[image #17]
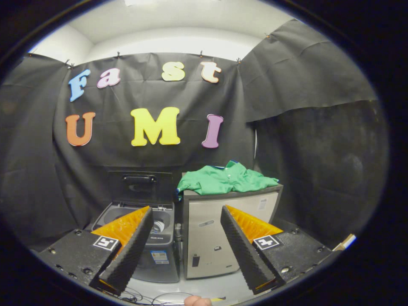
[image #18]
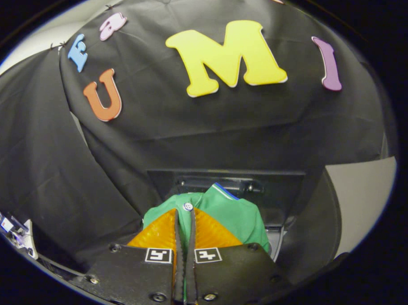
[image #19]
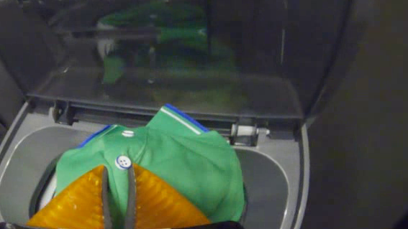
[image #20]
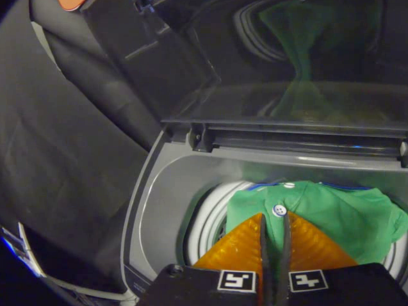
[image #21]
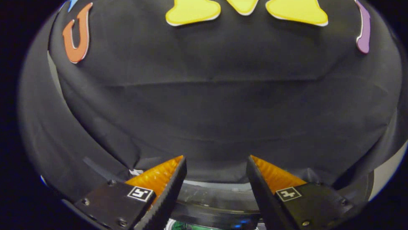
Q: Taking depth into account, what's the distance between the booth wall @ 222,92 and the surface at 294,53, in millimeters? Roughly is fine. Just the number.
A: 222
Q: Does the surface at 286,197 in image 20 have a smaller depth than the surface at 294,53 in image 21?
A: Yes.
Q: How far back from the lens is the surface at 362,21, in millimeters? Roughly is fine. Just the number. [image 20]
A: 72
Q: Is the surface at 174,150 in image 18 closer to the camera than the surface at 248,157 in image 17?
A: Yes.
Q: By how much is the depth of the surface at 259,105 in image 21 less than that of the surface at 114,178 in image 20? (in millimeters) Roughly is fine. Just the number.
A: 696
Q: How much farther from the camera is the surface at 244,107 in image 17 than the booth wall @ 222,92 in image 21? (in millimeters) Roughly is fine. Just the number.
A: 766
